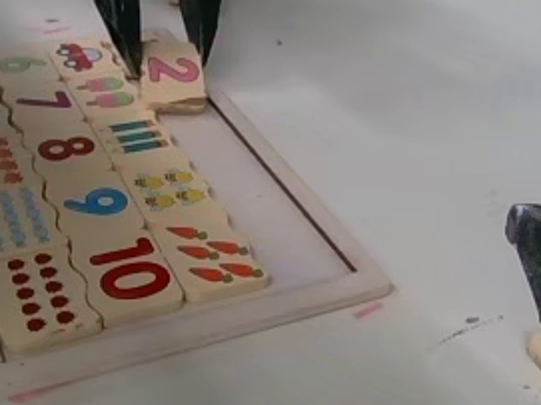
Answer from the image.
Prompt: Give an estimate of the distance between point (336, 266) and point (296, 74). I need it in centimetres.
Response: 13.3 centimetres

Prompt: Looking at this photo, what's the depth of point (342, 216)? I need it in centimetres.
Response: Estimated at 28.2 centimetres.

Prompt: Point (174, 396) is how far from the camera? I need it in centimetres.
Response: I'd say 21.0 centimetres.

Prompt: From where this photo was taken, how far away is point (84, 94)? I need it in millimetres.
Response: Roughly 323 millimetres from the viewpoint.

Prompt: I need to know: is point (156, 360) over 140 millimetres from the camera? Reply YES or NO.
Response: YES

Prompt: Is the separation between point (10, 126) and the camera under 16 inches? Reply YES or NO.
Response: YES

